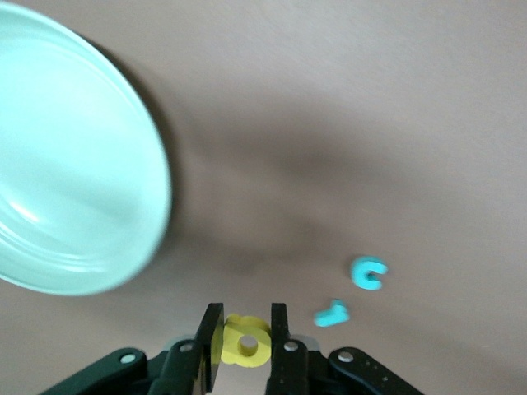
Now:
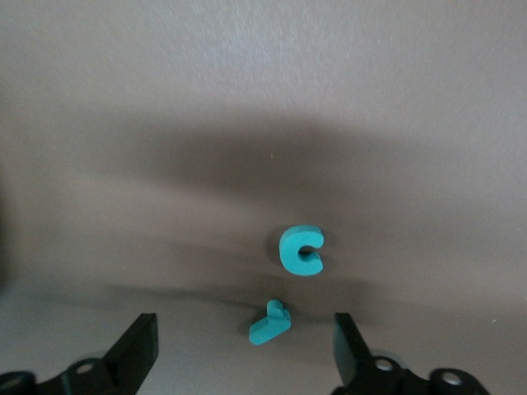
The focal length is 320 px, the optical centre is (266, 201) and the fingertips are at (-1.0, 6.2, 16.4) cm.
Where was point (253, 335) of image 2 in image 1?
[317, 319]
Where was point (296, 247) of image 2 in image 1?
[365, 270]
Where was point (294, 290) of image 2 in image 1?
[356, 297]
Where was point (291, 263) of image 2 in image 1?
[360, 280]
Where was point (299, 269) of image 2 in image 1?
[363, 284]
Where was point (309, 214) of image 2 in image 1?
[378, 251]
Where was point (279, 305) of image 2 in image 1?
[340, 303]
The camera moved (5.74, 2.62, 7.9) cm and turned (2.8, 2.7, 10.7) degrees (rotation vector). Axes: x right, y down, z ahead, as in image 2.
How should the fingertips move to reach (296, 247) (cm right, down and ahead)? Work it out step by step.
Same point in image 1: (365, 270)
Lens distortion: small
With the camera's turn undone = (365, 270) rotated by (-2.8, -2.7, -10.7) degrees = (362, 267)
Disparity in x = 362 - 296 = 66 px
Pixels from centre = 362 - 266 = 96 px
Depth = (focal length * move right - pixels from centre * move ahead) / disparity = (320 * 5.74 - 96 * 7.9) / 66 = (1836.8 - 758.4) / 66 = 1078.4 / 66 = 16.3 cm
Right of the camera = (x - centre x) * depth / focal length = (296 - 266) * 16.3 / 320 = 1.5 cm
Down from the camera = (y - centre y) * depth / focal length = (247 - 201) * 16.3 / 320 = 2.3 cm
From the fingertips = (right, down, depth) - fingertips = (1.5, 2.3, 16.3) - (-1.0, 6.2, 16.4) = (2.5, -3.9, -0.1) cm
Between the fingers? no
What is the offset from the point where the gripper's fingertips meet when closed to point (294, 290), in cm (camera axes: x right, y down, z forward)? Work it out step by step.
Same point in image 1: (356, 297)
Lens distortion: small
With the camera's turn undone = (356, 297) rotated by (-2.8, -2.7, -10.7) degrees = (359, 296)
Disparity in x = 359 - 294 = 65 px
Pixels from centre = 359 - 266 = 93 px
Depth = (focal length * move right - pixels from centre * move ahead) / disparity = (320 * 5.74 - 93 * 7.9) / 65 = (1836.8 - 734.7) / 65 = 1102.1 / 65 = 17.0 cm
Right of the camera = (x - centre x) * depth / focal length = (294 - 266) * 17.0 / 320 = 1.5 cm
Down from the camera = (y - centre y) * depth / focal length = (290 - 201) * 17.0 / 320 = 4.7 cm
From the fingertips = (right, down, depth) - fingertips = (1.5, 4.7, 17.0) - (-1.0, 6.2, 16.4) = (2.5, -1.5, 0.6) cm
Between the fingers? maybe
